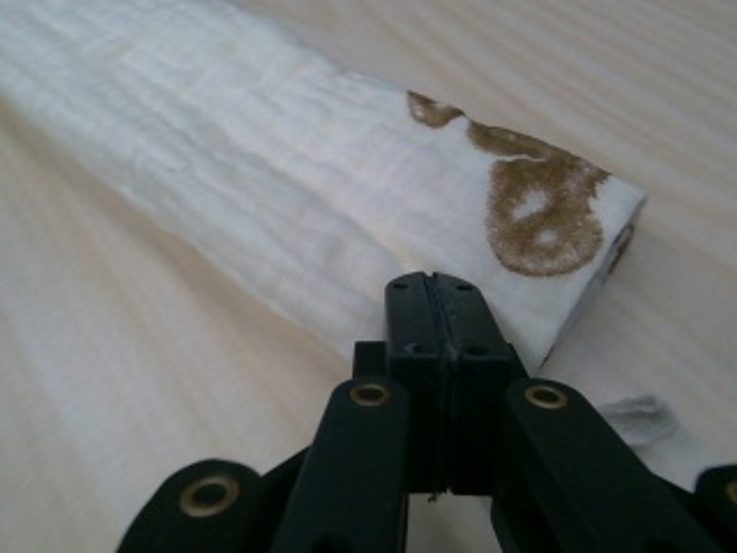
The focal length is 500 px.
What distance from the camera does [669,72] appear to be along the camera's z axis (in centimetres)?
15.2

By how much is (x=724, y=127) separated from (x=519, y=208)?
86 millimetres

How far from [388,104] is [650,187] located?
0.249ft

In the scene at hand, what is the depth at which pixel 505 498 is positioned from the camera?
71mm

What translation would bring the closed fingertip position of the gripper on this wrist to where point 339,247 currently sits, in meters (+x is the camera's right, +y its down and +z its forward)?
(-0.017, -0.013, 0.000)

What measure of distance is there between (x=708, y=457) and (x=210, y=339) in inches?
4.48

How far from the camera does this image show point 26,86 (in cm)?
16.4

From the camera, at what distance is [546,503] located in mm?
56

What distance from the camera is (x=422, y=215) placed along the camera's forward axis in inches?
4.50

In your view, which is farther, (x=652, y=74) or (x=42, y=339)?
(x=652, y=74)

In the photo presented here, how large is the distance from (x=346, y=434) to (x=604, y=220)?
2.60 inches

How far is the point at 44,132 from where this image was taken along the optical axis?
0.516 ft

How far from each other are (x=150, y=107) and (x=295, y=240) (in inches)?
3.12

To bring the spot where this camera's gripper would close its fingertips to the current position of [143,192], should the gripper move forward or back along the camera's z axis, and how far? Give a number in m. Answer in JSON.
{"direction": "forward", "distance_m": 0.022}

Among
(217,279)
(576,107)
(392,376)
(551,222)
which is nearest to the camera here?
(392,376)

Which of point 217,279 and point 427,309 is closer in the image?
point 427,309

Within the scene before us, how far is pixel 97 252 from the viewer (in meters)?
0.140

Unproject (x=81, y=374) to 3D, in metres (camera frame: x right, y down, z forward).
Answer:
(-0.070, 0.024, 0.123)

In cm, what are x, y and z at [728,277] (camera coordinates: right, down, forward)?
(8.8, 0.0, 11.9)

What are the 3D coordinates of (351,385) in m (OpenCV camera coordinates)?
(-0.002, 0.016, 0.072)

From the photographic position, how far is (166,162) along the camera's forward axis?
13.8cm

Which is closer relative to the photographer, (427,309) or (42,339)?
(427,309)

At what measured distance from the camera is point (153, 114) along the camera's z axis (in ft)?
0.503

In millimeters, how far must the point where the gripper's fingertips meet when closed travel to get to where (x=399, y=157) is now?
41

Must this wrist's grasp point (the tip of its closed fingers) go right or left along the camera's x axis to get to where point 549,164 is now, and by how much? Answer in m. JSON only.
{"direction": "right", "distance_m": 0.027}

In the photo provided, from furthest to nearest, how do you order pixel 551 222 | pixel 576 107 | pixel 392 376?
pixel 576 107 > pixel 551 222 > pixel 392 376

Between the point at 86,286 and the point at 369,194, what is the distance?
8.0 centimetres
